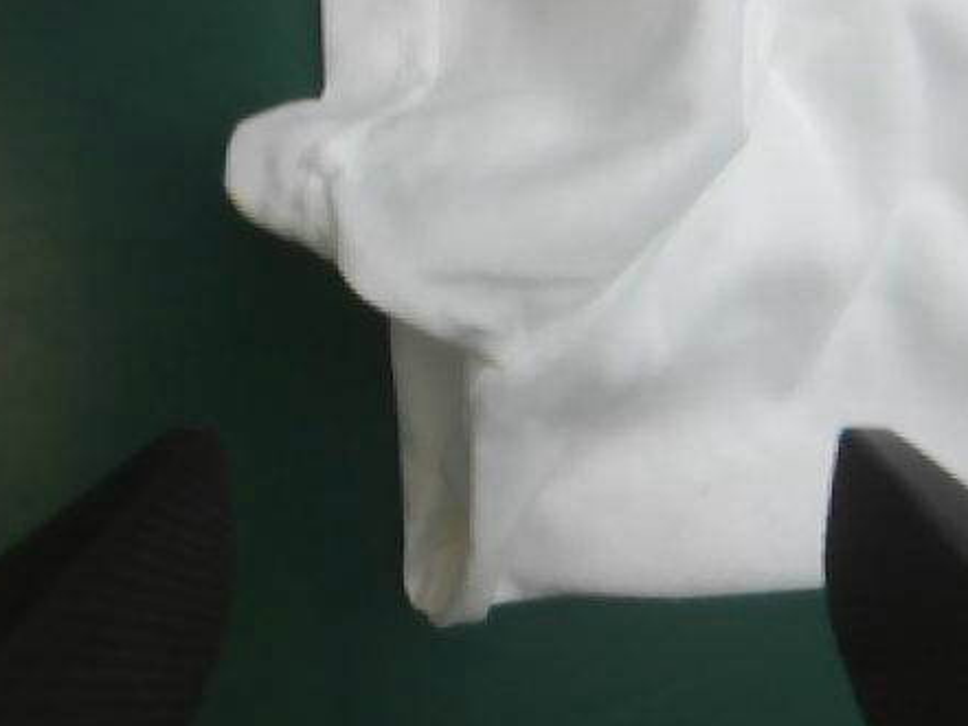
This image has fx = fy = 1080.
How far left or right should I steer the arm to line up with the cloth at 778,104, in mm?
Right by 45 mm
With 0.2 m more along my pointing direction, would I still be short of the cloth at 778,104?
No
